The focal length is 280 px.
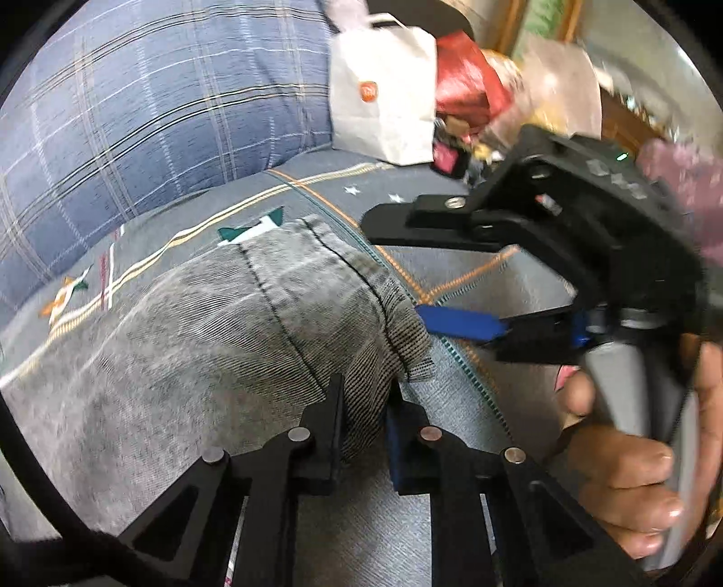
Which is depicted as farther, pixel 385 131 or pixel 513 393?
pixel 385 131

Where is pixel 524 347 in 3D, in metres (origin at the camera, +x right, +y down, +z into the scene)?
(0.098, 0.022, 0.144)

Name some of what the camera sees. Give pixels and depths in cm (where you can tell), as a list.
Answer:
- grey denim pants [235,334]: 13.3 cm
- blue plaid pillow [149,118]
- white paper bag [384,104]: 30.7 cm
- grey patterned bedspread [457,271]: 24.6 cm

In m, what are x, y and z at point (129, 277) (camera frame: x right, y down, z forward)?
(-0.216, -0.031, 0.194)

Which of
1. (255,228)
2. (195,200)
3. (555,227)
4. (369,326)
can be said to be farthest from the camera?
(195,200)

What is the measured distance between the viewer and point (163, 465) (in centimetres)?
9.4

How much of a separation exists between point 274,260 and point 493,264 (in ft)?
0.70

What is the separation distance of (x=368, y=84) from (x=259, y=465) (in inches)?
17.05

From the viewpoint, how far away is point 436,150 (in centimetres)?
36.4

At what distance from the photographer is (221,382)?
0.391 ft

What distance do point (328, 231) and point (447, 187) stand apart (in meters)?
0.24

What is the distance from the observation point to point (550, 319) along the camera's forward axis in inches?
5.10

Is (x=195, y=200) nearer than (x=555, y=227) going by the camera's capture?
No

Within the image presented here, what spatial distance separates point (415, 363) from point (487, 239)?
0.07 metres

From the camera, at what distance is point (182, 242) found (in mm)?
225

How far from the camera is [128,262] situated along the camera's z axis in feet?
0.68

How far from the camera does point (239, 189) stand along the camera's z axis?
0.987 ft

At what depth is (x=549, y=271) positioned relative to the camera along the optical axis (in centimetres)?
28.0
